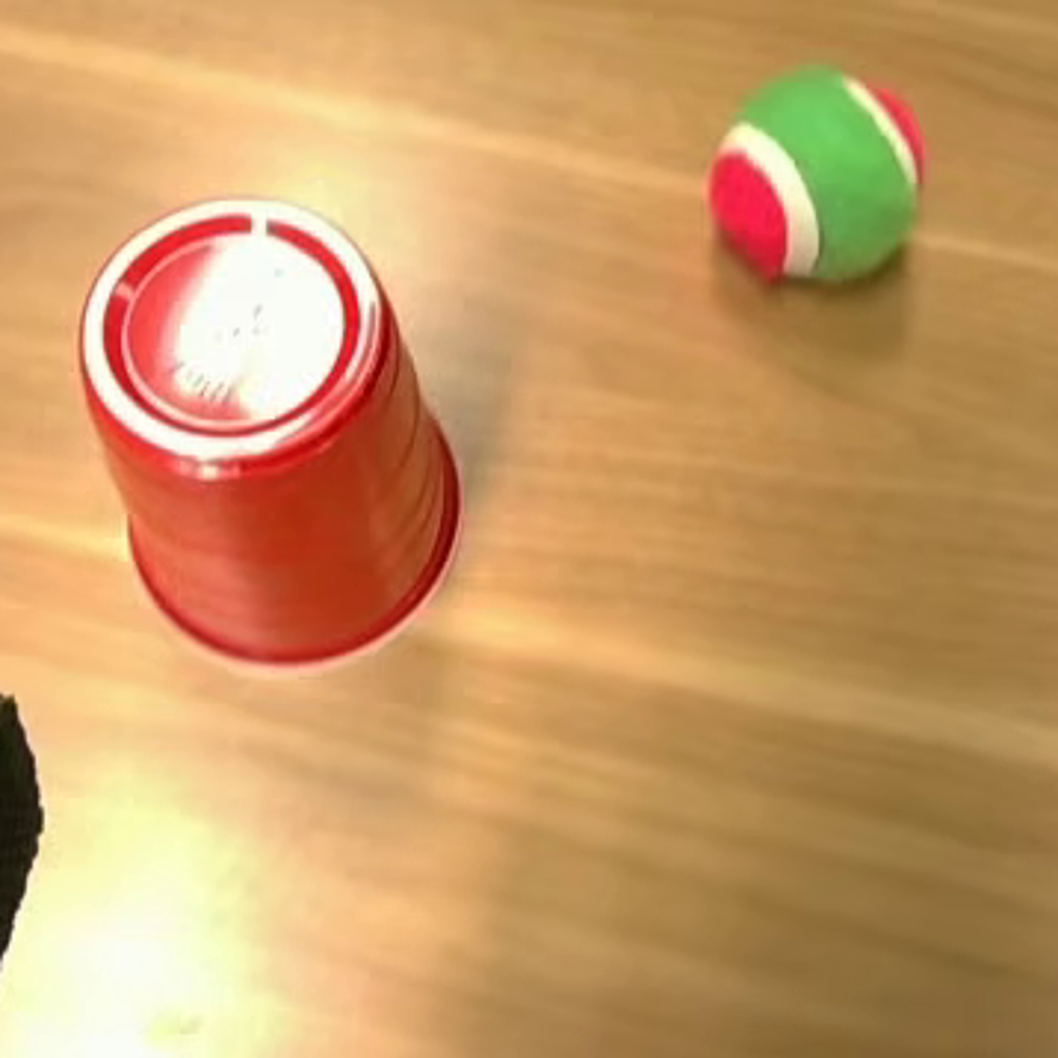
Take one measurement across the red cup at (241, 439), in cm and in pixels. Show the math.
Actual span ≈ 6.6 cm
Edge pixels: (115, 482), (415, 382)
Apparent span = √((415 - 115)² + (482 - 382)²) = 316 px
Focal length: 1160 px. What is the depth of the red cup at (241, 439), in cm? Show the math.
Depth = focal length × actual span / apparent span = 1160 × 6.6 / 316 = 24.2 cm
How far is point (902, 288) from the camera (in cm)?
38.8
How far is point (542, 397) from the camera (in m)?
0.357
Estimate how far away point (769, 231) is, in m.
0.349
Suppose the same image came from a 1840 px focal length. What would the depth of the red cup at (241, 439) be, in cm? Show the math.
Depth = focal length × actual span / apparent span = 1840 × 6.6 / 316 = 38.4 cm
